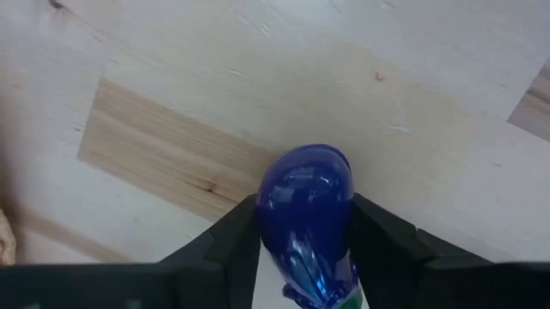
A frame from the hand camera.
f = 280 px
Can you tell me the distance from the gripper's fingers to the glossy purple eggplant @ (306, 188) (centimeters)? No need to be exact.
2 cm
